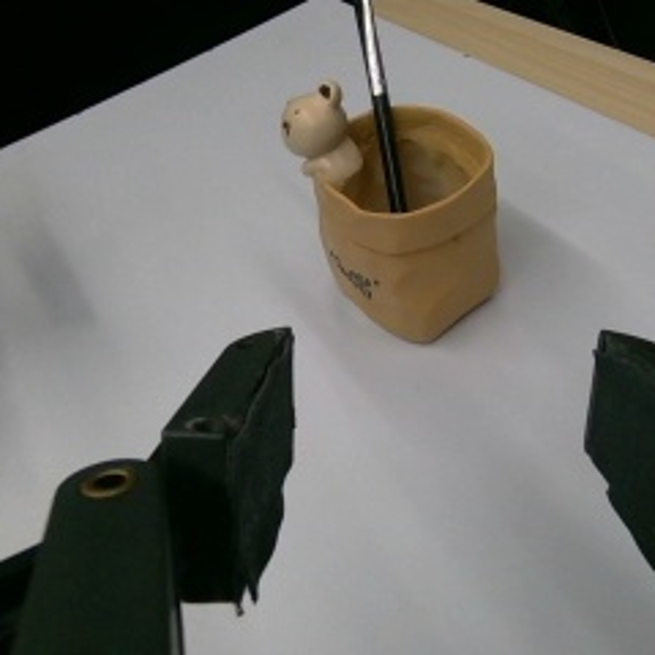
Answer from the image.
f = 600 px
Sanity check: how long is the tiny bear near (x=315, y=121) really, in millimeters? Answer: 36 millimeters
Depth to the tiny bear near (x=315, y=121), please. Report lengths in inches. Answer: 8.9 inches
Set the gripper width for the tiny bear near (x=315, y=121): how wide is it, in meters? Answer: 0.025 meters
